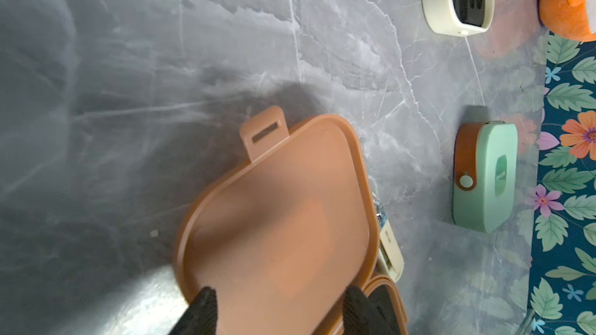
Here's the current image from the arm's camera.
Need the left-right offset of the lid @ (x=277, y=240) wrt the fingertips.
=> The arm's lateral step to align the jaws with the lid @ (x=277, y=240) is 4 millimeters left.
Forward gap along the gripper's axis between gripper tips and the lid @ (x=277, y=240)?
=> Moving straight along its axis, the tool tip reaches the level of the lid @ (x=277, y=240) after 36 millimeters.
Are my finger tips less than 500 millimeters off from the mint green case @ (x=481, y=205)? True or false?
=> true
